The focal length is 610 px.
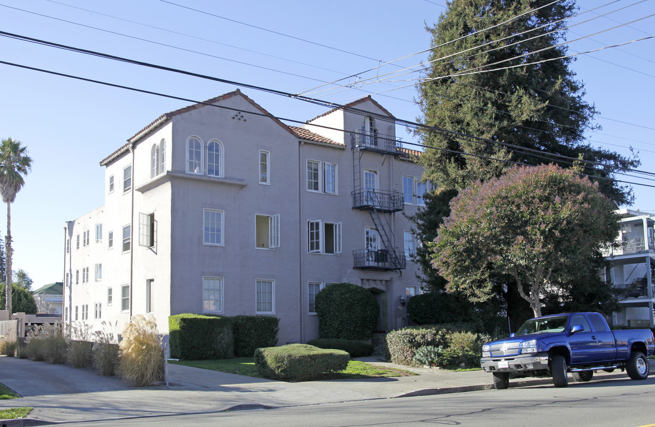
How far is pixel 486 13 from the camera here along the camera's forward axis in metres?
25.7

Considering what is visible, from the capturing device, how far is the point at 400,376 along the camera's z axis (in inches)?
719

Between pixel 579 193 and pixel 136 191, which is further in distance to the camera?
pixel 136 191

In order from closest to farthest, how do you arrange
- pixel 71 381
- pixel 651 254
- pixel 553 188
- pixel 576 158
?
pixel 71 381
pixel 553 188
pixel 576 158
pixel 651 254

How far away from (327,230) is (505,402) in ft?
64.1

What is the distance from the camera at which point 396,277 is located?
3181 cm

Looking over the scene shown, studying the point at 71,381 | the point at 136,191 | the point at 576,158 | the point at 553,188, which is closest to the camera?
the point at 71,381

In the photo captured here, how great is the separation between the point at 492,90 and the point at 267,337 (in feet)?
46.1

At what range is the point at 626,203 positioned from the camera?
26.6 meters

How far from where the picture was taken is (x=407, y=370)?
19.6 metres

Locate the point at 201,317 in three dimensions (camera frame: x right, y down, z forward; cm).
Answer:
(-494, 408, 2375)

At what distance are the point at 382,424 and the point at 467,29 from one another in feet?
69.8

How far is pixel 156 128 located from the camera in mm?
27547

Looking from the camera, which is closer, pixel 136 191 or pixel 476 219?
pixel 476 219

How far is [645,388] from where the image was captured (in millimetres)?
13883

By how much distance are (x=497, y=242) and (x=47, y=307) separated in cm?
6533

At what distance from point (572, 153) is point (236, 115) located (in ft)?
49.3

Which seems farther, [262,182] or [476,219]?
[262,182]

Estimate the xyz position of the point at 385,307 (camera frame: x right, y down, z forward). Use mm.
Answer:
(2989, 4860, 31312)

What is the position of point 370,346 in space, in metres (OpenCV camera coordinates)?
(1.82, 5.64, 25.64)

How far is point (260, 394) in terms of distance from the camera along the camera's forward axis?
14.0m

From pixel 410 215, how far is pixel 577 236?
46.7 feet

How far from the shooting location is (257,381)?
16344 millimetres
